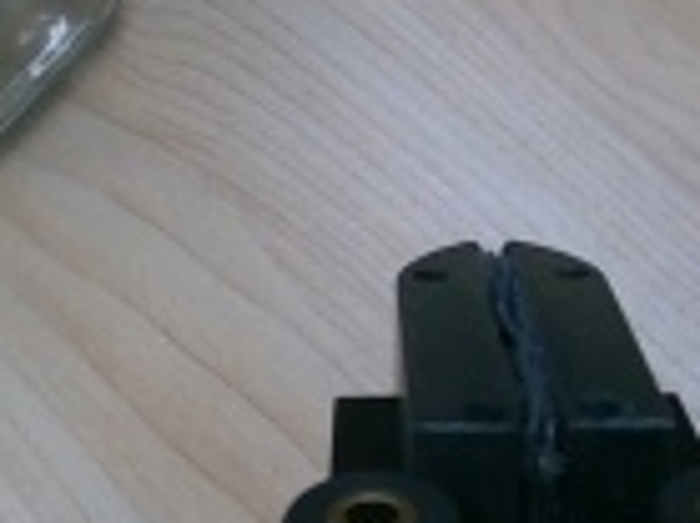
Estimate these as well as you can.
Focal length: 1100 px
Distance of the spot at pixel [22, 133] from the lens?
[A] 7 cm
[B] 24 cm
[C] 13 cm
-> [B]
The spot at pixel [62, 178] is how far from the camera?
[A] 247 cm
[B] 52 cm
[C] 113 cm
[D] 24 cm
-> [D]
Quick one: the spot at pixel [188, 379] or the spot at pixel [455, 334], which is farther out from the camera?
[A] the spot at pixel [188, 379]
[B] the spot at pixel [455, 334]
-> [A]
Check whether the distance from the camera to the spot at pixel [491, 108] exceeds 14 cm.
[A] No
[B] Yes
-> [B]
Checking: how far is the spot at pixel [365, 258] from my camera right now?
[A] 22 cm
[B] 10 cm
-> [A]
